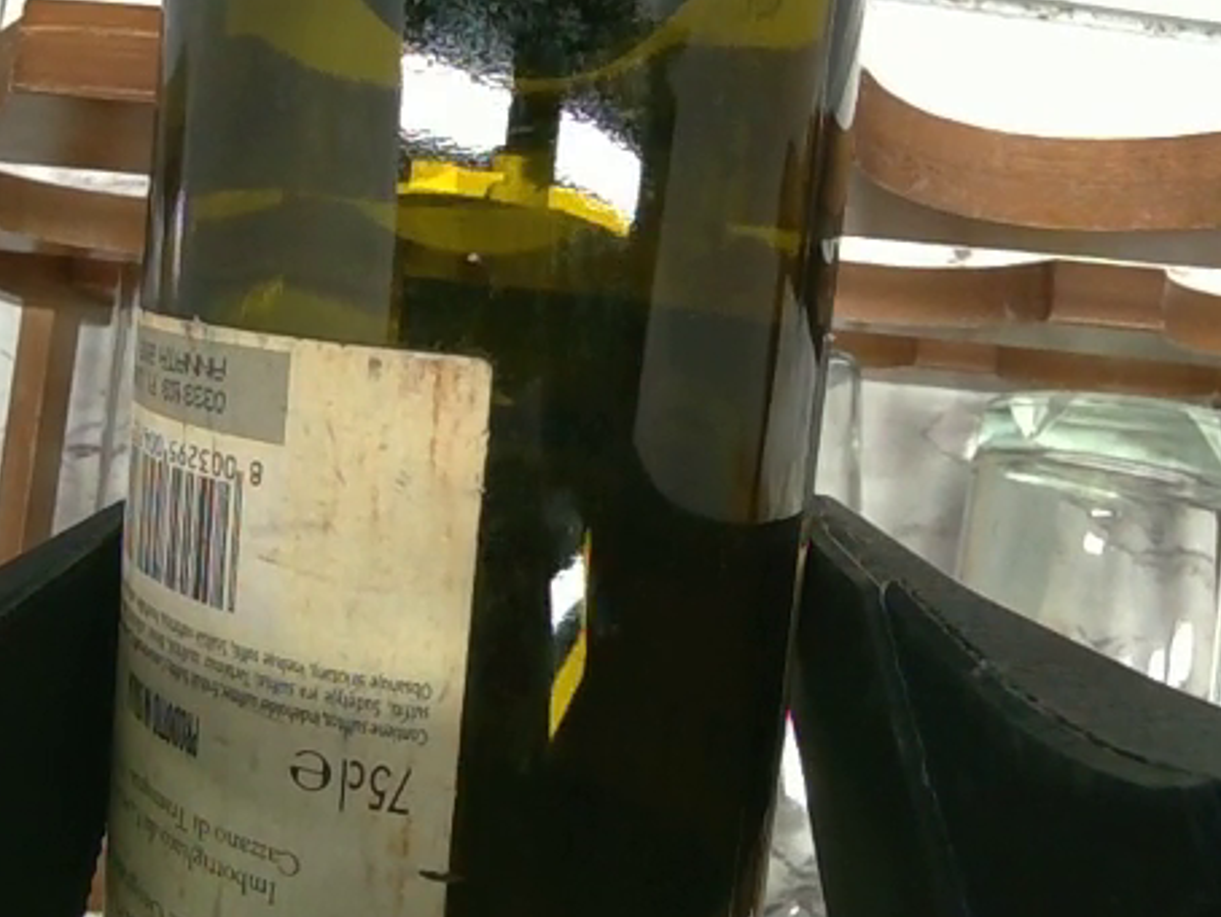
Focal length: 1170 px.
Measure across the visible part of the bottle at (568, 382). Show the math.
Physical size ≈ 6.4 cm
Opposite edges: (139, 348), (819, 403)
Size in pixels = √((819 - 139)² + (403 - 348)²) = 682 px
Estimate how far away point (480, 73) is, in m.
0.093
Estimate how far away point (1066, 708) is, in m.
0.082
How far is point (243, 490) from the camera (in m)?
0.098
